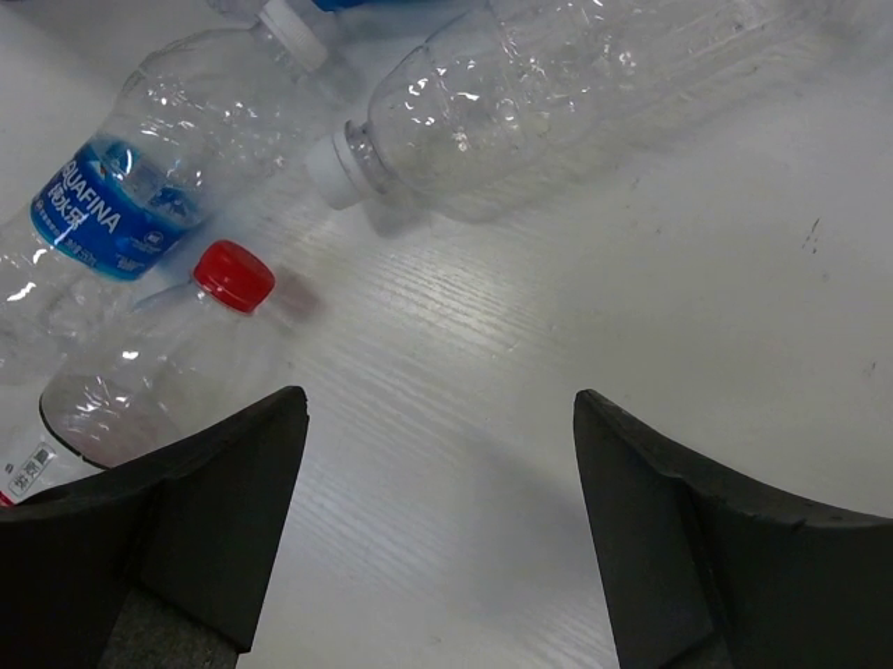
If I stand where the camera is, which way do I move my hand to go from the bare bottle at (558,84) to the red-capped bottle at (154,377), right or left? Return JSON. Answer: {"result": "left"}
In standard image coordinates, is the x value of the red-capped bottle at (154,377) greater than half the image width? Return JSON. Answer: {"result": "no"}
Suppose the picture is rotated 180 degrees. Which side of the gripper would the bare bottle at (558,84) then be on, left or right? Return JSON. Answer: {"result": "left"}
